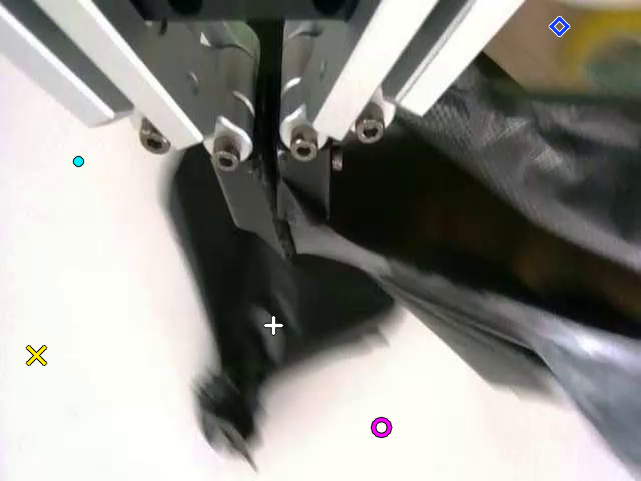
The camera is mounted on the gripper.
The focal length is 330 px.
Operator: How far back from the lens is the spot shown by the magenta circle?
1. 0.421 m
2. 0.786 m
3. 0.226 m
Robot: 1
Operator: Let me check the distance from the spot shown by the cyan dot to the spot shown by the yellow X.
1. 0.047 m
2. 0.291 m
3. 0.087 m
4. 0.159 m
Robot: 4
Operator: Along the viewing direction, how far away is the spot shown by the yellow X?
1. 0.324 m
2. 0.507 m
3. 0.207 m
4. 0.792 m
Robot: 1
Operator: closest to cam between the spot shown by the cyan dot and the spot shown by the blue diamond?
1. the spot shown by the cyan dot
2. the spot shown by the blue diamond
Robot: 1
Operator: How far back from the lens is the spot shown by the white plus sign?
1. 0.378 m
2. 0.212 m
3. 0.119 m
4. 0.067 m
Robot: 1
